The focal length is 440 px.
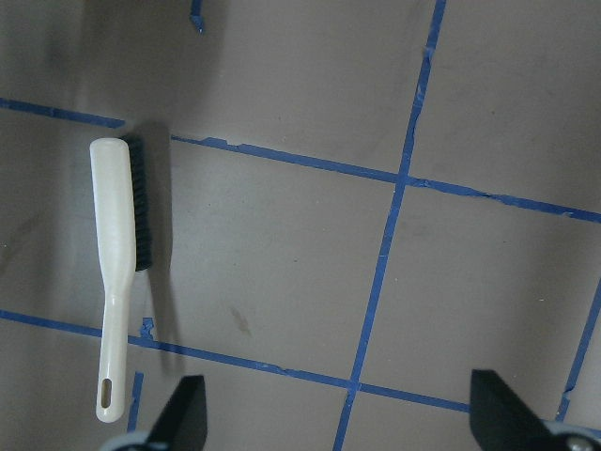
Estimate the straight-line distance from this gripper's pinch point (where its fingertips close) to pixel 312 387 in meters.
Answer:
0.37

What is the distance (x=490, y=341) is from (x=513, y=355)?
0.101 ft

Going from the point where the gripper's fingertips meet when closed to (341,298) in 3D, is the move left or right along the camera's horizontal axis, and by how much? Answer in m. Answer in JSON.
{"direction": "right", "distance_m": 0.032}

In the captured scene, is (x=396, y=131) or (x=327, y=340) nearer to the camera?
(x=396, y=131)

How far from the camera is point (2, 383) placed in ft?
1.71

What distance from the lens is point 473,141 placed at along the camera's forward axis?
45.4cm

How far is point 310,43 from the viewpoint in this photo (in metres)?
0.45

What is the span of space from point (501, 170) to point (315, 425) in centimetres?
35.5

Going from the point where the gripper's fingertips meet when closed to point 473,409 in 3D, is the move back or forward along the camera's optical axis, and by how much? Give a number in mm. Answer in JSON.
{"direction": "back", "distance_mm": 18}

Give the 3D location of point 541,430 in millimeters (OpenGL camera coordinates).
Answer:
(61, -52, -111)

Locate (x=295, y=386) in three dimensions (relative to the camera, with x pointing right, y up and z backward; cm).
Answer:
(-0.8, -18.6, -50.5)

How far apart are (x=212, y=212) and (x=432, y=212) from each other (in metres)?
0.24

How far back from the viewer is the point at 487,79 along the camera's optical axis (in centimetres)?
44.4

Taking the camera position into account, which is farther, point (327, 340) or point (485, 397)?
point (327, 340)

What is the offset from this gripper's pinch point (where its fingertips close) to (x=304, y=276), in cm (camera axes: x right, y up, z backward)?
(-0.9, 0.1, -32.5)

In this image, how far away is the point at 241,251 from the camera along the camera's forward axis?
0.48 metres

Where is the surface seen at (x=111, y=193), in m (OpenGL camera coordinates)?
(-0.187, 0.032, -0.427)

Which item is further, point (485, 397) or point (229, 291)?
point (229, 291)

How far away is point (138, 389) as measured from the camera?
516 millimetres

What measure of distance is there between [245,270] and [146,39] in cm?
26.4

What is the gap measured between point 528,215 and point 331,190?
0.21 metres

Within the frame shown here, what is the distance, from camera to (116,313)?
440 mm

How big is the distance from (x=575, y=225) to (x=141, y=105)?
1.569 ft

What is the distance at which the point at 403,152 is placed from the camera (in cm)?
45.9

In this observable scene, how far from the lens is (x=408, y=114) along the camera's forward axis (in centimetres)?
45.3
